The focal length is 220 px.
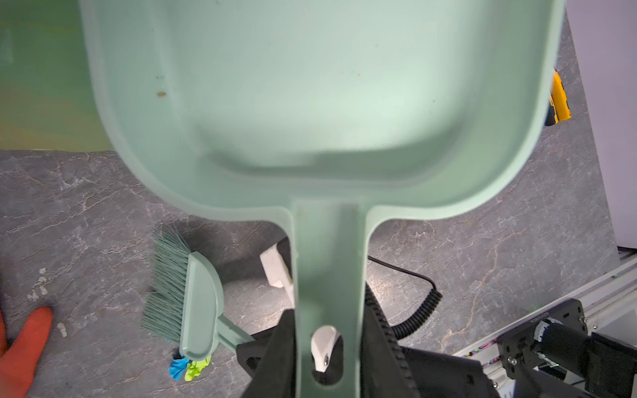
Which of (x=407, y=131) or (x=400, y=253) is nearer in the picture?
(x=407, y=131)

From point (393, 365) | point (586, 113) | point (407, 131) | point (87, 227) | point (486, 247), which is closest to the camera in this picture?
point (393, 365)

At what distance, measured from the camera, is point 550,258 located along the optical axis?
432 mm

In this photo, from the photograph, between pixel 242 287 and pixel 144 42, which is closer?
pixel 144 42

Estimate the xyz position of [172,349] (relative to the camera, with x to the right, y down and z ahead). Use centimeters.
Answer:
(-19.5, 18.7, 29.0)

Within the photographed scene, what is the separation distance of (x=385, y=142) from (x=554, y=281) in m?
0.574

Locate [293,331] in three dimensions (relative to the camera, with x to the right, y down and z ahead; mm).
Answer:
(-10, 43, 76)

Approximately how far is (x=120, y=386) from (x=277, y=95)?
15.61 inches

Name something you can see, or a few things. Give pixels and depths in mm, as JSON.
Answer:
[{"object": "dustpan", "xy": [310, 86], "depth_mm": 83}]

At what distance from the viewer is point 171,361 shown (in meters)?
0.289

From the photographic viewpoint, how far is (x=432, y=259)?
375 millimetres

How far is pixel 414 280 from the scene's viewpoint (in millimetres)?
366

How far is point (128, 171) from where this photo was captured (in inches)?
11.25

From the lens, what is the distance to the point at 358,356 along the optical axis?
77mm

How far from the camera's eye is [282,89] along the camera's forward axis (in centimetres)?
8.4

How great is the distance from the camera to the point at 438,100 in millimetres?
81

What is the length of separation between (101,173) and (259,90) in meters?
0.319

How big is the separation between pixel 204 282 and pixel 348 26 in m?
0.259
